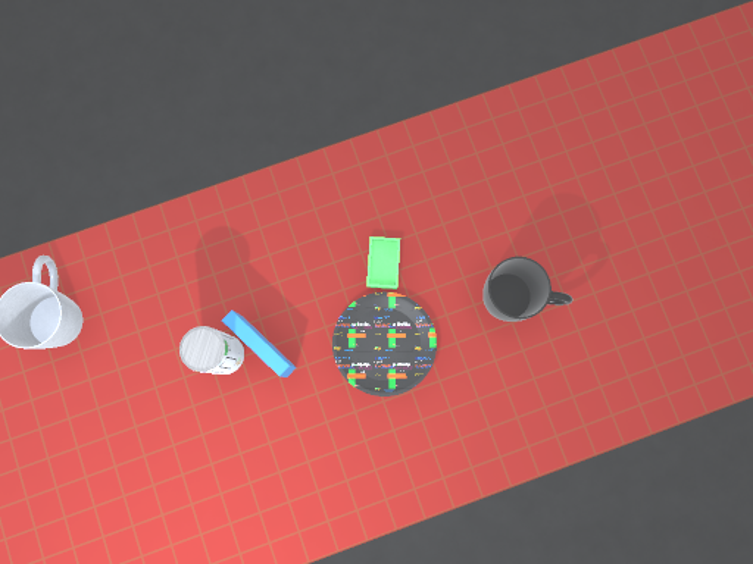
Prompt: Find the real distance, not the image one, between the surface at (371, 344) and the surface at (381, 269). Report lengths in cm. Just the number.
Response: 10.3

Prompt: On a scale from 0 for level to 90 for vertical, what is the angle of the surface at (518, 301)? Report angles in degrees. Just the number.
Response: 1

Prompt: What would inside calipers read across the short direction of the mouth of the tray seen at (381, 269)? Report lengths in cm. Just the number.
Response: 3.5

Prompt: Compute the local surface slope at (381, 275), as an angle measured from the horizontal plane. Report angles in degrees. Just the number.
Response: 1

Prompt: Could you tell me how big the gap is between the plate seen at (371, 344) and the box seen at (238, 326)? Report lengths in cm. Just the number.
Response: 5.2

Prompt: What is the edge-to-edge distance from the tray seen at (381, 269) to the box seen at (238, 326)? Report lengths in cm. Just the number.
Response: 14.3

